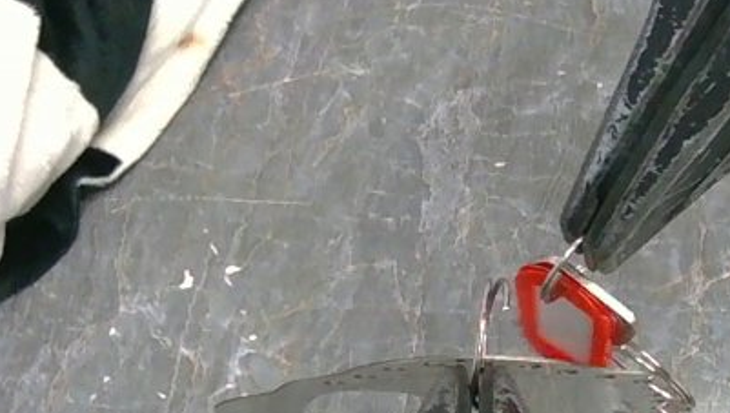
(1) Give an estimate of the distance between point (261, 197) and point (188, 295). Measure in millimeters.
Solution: My estimate is 68 mm.
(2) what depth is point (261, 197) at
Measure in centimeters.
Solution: Depth: 46.1 cm.
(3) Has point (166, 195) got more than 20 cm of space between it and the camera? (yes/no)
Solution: Yes.
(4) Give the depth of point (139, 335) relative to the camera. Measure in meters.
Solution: That's 0.433 m.
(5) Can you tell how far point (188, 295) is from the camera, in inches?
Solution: 17.3 in from the camera.
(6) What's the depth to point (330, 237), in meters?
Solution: Roughly 0.440 m.
